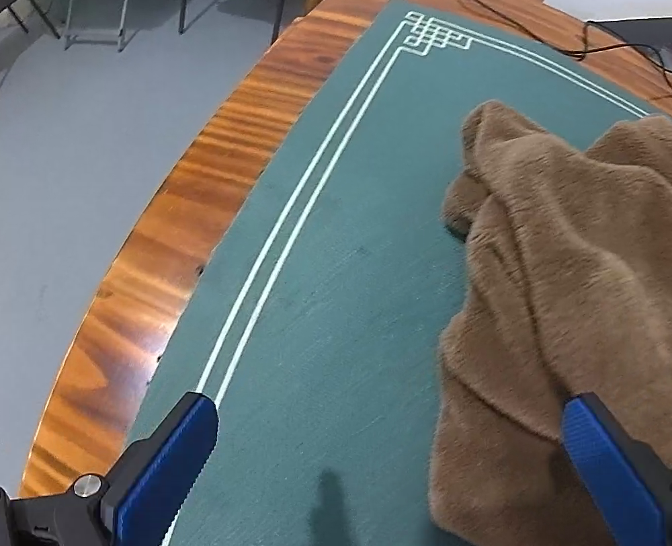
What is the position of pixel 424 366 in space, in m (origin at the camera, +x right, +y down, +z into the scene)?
(0.046, 0.050, 0.212)

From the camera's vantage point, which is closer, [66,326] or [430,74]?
[430,74]

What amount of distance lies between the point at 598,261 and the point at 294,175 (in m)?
0.192

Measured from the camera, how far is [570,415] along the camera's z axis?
98mm

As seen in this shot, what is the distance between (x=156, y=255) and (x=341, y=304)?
11.9 cm

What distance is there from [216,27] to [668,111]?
5.881 ft

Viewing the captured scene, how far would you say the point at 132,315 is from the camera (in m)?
0.222

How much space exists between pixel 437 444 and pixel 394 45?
33.8 centimetres

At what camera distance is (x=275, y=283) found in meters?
0.231

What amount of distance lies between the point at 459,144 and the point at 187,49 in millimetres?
1659

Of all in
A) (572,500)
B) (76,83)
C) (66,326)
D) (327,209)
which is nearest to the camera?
(572,500)

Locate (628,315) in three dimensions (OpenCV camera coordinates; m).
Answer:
(0.106, 0.015, 0.124)

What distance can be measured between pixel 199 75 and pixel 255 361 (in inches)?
60.76

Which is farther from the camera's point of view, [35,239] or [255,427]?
[35,239]

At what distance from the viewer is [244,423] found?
0.641 ft

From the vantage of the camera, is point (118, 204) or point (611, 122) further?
point (118, 204)

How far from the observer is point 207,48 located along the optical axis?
4.954ft

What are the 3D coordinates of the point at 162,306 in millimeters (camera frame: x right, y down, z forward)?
(-101, 19, 225)

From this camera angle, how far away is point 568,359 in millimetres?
137

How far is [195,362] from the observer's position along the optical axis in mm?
208

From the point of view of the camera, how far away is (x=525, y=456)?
0.150m

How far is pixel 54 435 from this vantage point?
0.186 metres

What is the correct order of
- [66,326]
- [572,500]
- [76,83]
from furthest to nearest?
[76,83] > [66,326] > [572,500]
